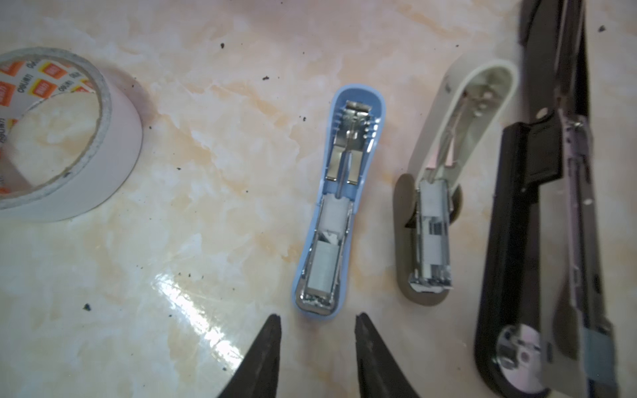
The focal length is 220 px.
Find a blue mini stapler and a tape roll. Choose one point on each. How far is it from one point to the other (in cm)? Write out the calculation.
Blue mini stapler: at (357, 112), depth ~ 11.4 cm
Tape roll: at (109, 159), depth ~ 12.0 cm
Offset across the image ~ 13.4 cm
Depth offset = 12.0 - 11.4 = 0.6 cm
Straight-line distance = sqrt(offset across the image**2 + depth offset**2) = sqrt(13.4**2 + 0.6**2) = 13.4 cm
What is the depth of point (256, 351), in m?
0.072
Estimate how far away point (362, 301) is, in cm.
12.4
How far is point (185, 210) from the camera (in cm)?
13.2
